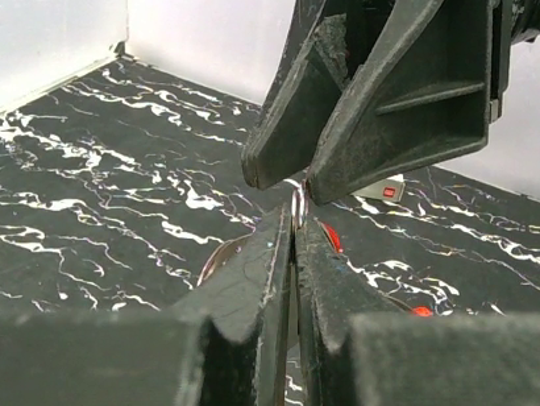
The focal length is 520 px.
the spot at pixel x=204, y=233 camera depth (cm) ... 53.2
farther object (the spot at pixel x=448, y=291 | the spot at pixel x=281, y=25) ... spot at pixel x=281, y=25
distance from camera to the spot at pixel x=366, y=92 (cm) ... 16.3
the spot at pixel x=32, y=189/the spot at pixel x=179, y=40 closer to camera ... spot at pixel x=32, y=189
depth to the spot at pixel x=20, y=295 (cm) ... 44.8
